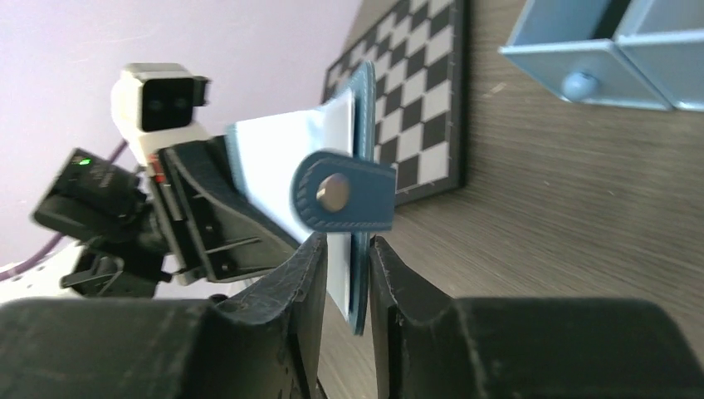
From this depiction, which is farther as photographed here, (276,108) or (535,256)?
(276,108)

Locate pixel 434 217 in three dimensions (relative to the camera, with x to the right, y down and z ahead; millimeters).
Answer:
(79, 16, 350)

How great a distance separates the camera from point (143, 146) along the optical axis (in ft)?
0.810

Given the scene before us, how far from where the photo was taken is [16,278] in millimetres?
338

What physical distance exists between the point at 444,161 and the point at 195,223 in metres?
0.217

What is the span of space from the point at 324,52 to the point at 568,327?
2.560ft

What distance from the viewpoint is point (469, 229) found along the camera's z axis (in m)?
0.311

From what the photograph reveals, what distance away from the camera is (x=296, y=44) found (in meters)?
0.715

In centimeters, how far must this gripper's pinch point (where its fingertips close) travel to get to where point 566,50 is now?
16.2

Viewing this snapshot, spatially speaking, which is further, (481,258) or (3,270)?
(3,270)

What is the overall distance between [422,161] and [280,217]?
182mm

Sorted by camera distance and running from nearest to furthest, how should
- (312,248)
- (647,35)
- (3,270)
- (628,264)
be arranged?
(312,248) < (647,35) < (628,264) < (3,270)

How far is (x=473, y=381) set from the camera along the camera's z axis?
0.034 meters

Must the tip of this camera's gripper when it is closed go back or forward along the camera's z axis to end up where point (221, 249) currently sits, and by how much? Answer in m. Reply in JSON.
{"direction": "forward", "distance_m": 0.094}

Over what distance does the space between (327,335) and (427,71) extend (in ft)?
1.095

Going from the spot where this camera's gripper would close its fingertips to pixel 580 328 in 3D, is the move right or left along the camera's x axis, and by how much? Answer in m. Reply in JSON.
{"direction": "right", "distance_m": 0.024}

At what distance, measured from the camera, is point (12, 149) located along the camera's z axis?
0.579 meters

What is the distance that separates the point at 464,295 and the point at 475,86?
204 mm

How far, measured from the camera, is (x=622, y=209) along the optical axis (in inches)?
8.60

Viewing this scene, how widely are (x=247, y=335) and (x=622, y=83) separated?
0.818ft

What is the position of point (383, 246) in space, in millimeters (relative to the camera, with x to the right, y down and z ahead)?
(10, 16, 125)

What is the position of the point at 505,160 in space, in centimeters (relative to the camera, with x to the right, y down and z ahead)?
(12.7, -3.4, 30.0)

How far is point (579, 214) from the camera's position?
23.8cm

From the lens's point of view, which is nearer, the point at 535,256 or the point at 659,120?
the point at 659,120

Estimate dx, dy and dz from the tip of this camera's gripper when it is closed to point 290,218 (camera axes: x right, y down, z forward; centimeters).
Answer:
(-3.5, -0.6, 6.8)

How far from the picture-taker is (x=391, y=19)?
1.656 ft

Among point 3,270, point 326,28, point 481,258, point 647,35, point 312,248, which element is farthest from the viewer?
point 326,28
